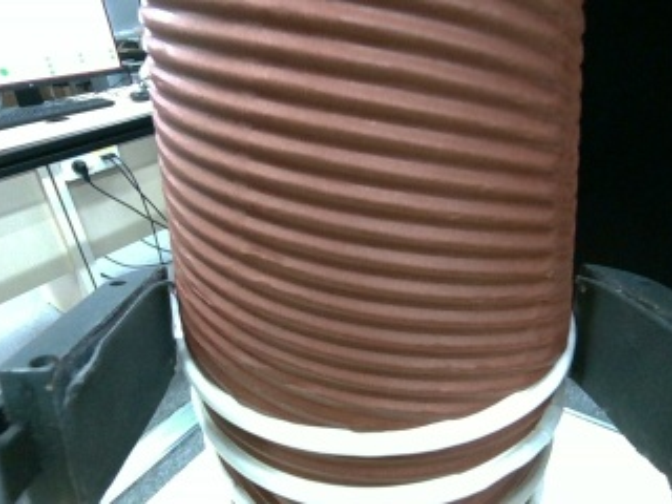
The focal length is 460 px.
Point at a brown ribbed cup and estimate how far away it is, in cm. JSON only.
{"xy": [366, 120], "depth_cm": 4.9}
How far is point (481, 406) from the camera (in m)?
0.063
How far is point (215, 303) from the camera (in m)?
0.064
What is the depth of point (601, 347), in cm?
8.2
